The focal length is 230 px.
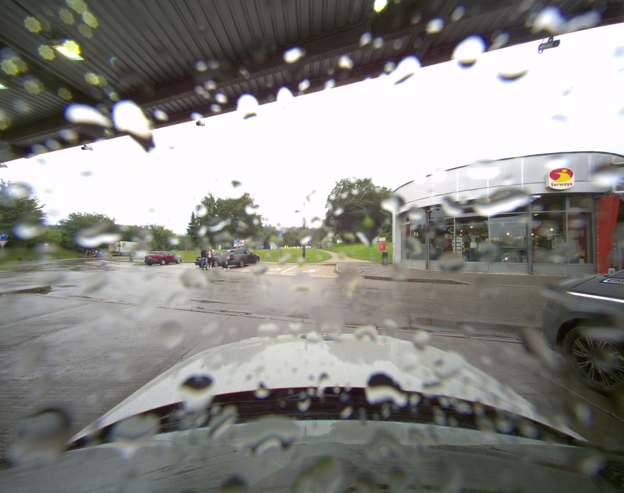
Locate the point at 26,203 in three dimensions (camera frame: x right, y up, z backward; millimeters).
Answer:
(-50429, 7122, -40665)

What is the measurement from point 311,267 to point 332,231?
39693 mm

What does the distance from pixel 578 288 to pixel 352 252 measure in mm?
26696

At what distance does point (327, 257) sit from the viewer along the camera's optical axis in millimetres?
24889

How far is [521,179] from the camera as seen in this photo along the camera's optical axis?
10785 mm

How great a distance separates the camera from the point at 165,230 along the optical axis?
7263 centimetres

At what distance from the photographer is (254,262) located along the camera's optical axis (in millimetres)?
22999

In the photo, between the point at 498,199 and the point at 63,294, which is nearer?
the point at 63,294

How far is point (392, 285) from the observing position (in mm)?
8971

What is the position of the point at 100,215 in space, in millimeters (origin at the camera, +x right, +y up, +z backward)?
(-55083, 7552, -59423)

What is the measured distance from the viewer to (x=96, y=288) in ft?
31.1

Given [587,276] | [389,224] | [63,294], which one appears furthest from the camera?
[389,224]

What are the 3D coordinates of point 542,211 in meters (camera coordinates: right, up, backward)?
(10.50, 1.52, -10.83)

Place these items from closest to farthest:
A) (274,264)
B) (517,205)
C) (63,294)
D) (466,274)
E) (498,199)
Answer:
(63,294), (466,274), (498,199), (517,205), (274,264)

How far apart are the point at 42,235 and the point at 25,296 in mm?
57154

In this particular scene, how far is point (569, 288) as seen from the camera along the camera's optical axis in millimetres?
2704

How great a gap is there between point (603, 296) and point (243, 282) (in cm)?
1048

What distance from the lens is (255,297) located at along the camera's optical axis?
24.3 ft

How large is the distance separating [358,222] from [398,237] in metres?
34.6

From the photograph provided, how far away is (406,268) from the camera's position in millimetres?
14341

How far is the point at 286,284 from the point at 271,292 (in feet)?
6.41

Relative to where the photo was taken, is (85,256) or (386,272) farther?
(85,256)

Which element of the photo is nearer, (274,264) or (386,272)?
(386,272)
